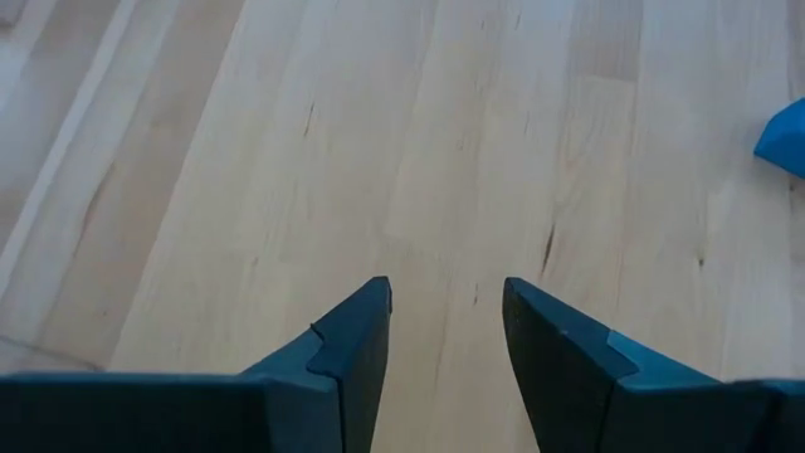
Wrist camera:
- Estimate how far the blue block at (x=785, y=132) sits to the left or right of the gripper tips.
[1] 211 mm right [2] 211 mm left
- 1
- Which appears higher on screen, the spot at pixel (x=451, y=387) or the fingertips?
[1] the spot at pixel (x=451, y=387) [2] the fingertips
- 2
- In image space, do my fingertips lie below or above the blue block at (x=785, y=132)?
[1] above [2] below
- 2
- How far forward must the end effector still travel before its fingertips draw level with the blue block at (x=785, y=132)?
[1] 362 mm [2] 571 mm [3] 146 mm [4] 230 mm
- 3
